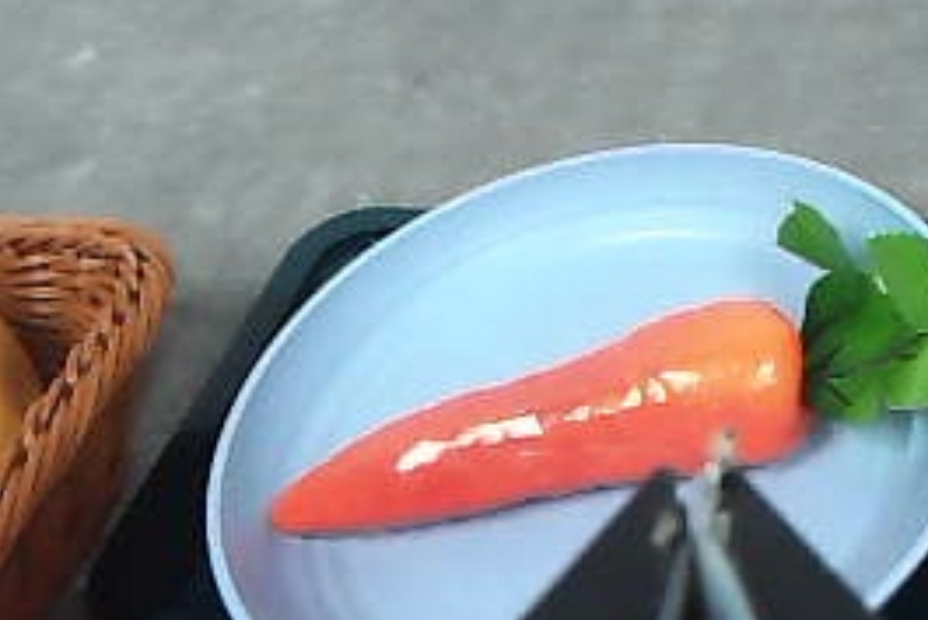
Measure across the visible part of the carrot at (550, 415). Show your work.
Real size ≈ 12.0 cm
Opposite edges: (330, 457), (802, 369)
Size in the image = sqrt((802 - 330)^2 + (457 - 369)^2) = 480 px
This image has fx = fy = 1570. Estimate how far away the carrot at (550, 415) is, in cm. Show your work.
Depth = focal length * real size / size in the image = 1570 * 12.0 / 480 = 39.2 cm
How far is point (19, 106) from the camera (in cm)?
62.2
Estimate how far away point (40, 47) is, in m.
0.653
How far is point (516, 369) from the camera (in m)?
0.439
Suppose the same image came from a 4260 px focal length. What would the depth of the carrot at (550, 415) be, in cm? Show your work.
Depth = focal length * real size / size in the image = 4260 * 12.0 / 480 = 106.5 cm
